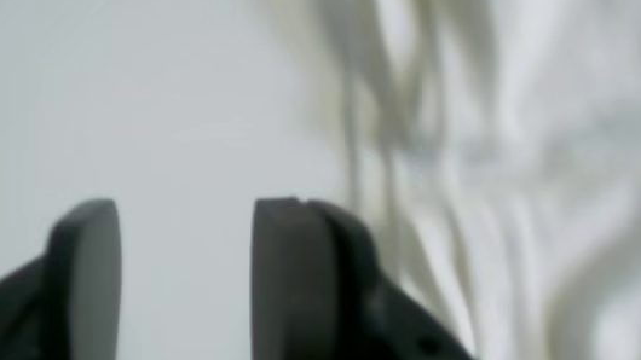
Tell me the distance between the surface at (546, 192) and the surface at (19, 51). Answer in a sentence.
My estimate is 0.178 m.

Say how far the surface at (114, 157) is from the surface at (307, 261). Answer in a sentence.
It's about 0.144 m.

Roughly how far is the surface at (173, 278) from the surface at (531, 314) in the actual scene? Tell me briefly.
approx 0.103 m

